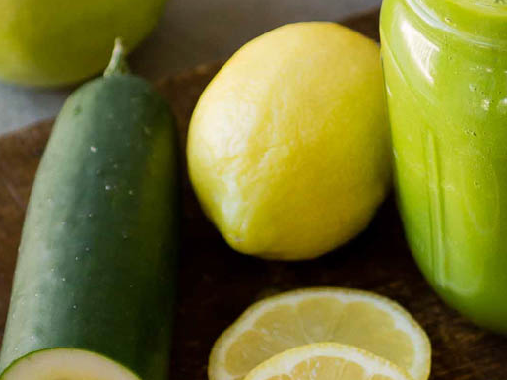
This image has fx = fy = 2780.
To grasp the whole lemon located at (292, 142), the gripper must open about 2 in.
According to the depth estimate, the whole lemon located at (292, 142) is 29 in from the camera.
